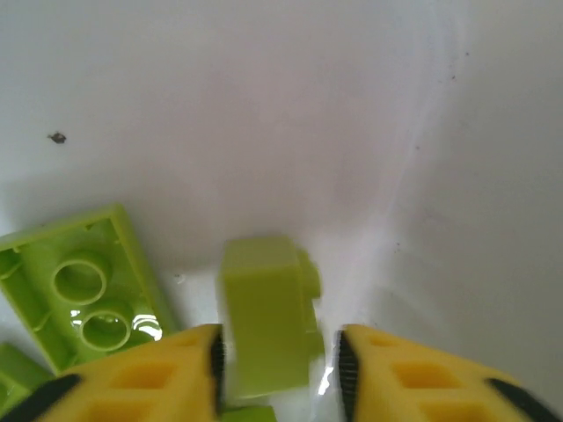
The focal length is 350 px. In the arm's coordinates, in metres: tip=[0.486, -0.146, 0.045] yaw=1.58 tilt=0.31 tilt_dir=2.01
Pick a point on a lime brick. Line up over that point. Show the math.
Lime brick: pixel (264, 308)
Where the gripper would land: (281, 339)
Error right in the picture ≈ -0.006 m
Error up in the picture ≈ 0.016 m
Picture right, in the arm's axes = (cos(yaw), sin(yaw)) = (cos(1.58), sin(1.58)) = (-0.009, 1.000)
Picture up, in the arm's axes = (-sin(yaw), cos(yaw)) = (-1.000, -0.009)
Move = error right · picture right + error up · picture up = -0.006 · (-0.009, 1.000) + 0.016 · (-1.000, -0.009) = (-0.016, -0.006) m
Target = tip + move = (0.486, -0.146) + (-0.016, -0.006) = (0.470, -0.152) m
Length of the move = √((-0.016)² + (-0.006)²) = 0.017 m
Already lined up (within 0.02 m)? 0.017 < 0.02, so yes
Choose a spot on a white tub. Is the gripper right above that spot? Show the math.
White tub: pixel (264, 105)
Where the gripper would land: (281, 339)
Error right in the picture ≈ 0.003 m
Error up in the picture ≈ 0.060 m
Picture right, in the arm's axes = (cos(yaw), sin(yaw)) = (cos(1.58), sin(1.58)) = (-0.009, 1.000)
Picture up, in the arm's axes = (-sin(yaw), cos(yaw)) = (-1.000, -0.009)
Move = error right · picture right + error up · picture up = 0.003 · (-0.009, 1.000) + 0.060 · (-1.000, -0.009) = (-0.060, 0.002) m
Target = tip + move = (0.486, -0.146) + (-0.060, 0.002) = (0.426, -0.144) m
Length of the move = √((-0.060)² + 0.002²) = 0.060 m
Lined up (within 0.02 m)? 0.060 ≥ 0.02, so no
